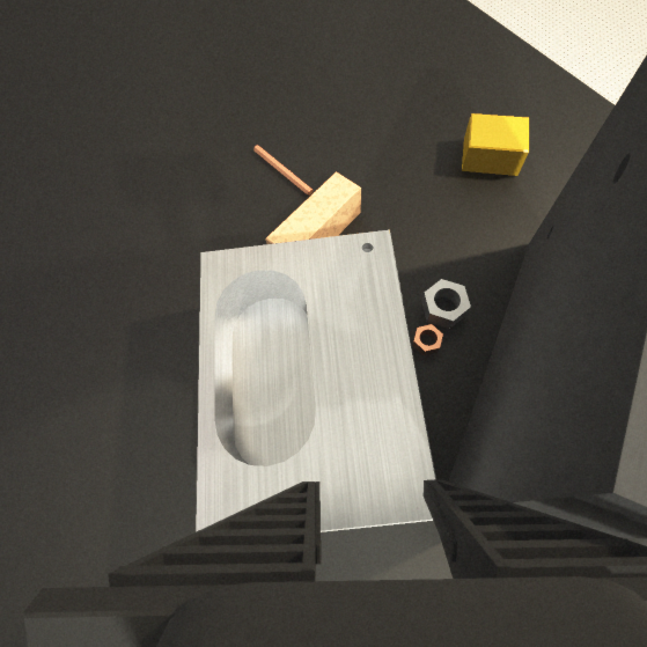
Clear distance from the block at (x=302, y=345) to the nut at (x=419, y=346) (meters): 0.011
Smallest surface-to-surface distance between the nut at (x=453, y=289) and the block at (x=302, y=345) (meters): 0.022
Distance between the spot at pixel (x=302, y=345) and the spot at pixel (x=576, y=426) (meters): 0.171
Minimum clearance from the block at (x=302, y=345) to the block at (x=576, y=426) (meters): 0.009
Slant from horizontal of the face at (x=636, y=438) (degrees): 0
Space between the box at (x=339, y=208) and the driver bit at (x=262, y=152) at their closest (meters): 0.018
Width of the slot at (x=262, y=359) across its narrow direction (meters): 0.048
